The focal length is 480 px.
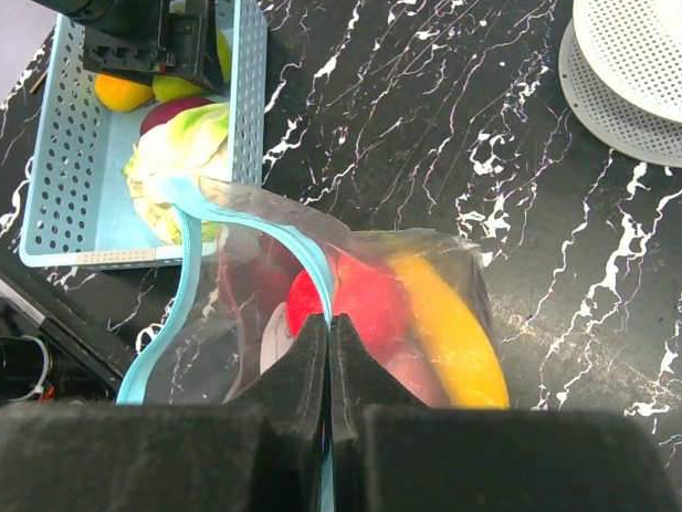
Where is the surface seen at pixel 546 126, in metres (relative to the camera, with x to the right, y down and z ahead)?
(0.179, -0.112, 0.418)

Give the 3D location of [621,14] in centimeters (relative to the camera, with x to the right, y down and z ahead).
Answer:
(20.8, -17.8, 35.6)

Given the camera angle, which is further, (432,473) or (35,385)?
(35,385)

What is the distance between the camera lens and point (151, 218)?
43.3 cm

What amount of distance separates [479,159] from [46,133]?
1.346 ft

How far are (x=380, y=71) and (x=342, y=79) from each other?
0.039 meters

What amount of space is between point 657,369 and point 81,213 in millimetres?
538

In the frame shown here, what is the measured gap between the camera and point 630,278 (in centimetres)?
37.3

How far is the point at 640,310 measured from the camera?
0.366 metres

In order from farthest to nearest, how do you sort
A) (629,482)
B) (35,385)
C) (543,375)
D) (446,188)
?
(35,385) > (446,188) > (543,375) > (629,482)

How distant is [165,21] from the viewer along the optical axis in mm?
386

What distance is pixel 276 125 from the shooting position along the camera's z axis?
19.29 inches

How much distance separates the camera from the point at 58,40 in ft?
1.575

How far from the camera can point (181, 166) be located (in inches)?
16.03

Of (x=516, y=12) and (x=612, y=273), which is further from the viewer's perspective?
(x=516, y=12)

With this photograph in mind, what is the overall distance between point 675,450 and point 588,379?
7.1cm

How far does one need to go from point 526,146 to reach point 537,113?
0.033 m

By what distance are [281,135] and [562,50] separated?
0.270m

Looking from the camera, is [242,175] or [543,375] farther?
[242,175]

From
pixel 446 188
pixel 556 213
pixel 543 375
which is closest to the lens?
pixel 543 375

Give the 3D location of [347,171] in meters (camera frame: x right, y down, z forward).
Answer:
(0.006, -0.080, 0.456)

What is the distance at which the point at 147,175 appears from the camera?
41.0 cm

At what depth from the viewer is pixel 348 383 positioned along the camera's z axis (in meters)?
0.091
